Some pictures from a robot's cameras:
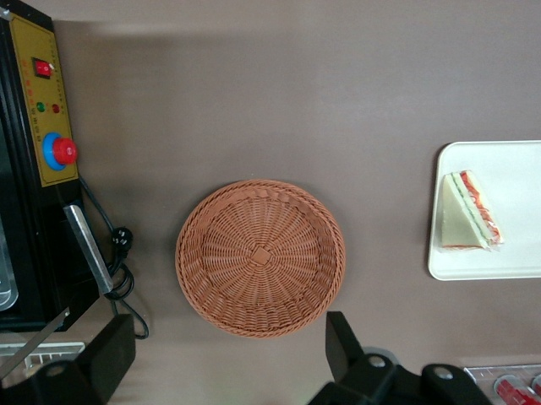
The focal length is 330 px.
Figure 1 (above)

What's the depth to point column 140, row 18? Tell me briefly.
It's about 21 in away.
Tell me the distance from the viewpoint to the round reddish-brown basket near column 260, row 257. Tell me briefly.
That's 24 in.
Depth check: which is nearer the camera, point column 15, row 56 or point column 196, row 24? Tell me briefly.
Point column 15, row 56 is closest.
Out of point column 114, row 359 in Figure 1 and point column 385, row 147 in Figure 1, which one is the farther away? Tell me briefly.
The more distant is point column 385, row 147 in Figure 1.
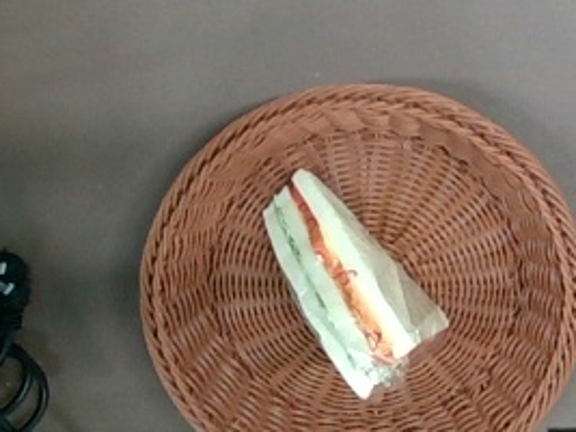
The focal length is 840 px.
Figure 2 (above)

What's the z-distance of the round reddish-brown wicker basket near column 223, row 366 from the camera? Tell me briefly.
24 in or so.
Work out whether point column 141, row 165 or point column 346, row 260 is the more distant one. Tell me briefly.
Point column 141, row 165 is further away.
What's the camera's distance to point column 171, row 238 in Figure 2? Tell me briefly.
That's 22 in.
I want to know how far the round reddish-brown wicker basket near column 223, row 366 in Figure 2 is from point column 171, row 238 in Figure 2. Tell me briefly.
Best guess: 4 in.
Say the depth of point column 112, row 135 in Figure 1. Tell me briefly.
It's roughly 22 in from the lens.
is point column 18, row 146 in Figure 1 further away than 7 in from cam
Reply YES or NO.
YES.
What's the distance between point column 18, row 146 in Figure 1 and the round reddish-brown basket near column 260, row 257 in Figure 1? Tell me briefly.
Estimated: 16 in.
